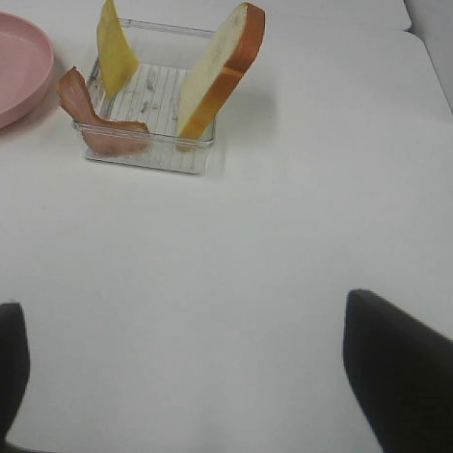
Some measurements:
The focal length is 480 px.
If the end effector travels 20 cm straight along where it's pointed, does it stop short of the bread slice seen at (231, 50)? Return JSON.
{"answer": true}
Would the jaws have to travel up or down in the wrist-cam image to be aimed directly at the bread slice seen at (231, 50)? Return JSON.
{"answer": "up"}
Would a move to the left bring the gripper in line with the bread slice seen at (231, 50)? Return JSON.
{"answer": false}
